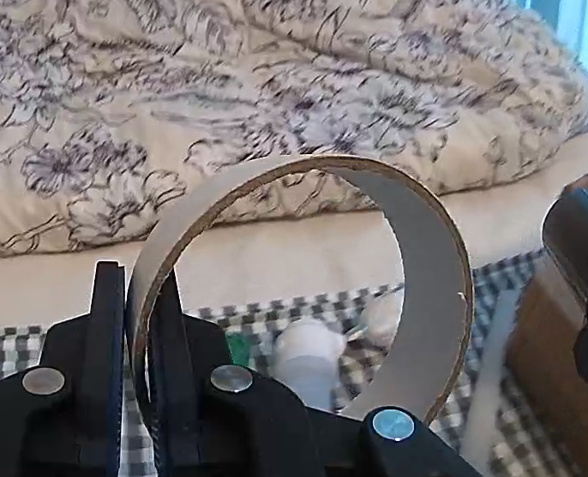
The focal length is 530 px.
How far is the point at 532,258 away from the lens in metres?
0.489

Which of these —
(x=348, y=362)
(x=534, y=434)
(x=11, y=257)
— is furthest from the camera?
(x=11, y=257)

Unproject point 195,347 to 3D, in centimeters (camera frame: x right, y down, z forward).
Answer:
(-1.6, 1.9, 9.0)

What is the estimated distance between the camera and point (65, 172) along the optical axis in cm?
44.4

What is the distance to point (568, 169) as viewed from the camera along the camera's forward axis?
2.145 ft

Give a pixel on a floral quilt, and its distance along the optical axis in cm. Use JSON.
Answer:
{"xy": [64, 71], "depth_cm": 61.6}

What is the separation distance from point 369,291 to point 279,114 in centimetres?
20.9

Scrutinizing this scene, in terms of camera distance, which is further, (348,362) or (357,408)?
(348,362)

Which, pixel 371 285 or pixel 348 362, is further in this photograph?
pixel 371 285

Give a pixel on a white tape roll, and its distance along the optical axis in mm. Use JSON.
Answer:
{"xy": [424, 302], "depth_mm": 154}

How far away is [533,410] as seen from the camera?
350mm

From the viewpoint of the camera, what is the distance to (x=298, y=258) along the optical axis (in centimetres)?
48.9

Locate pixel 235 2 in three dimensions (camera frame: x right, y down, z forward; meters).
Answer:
(-0.074, -0.340, 0.712)

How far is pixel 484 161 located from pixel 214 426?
55.1 cm

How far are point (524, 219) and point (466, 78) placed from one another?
19.6cm

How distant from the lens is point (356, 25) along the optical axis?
0.671m

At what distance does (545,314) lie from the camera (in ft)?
1.114

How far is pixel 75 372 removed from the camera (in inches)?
3.05

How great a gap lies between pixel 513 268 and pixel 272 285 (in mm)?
232
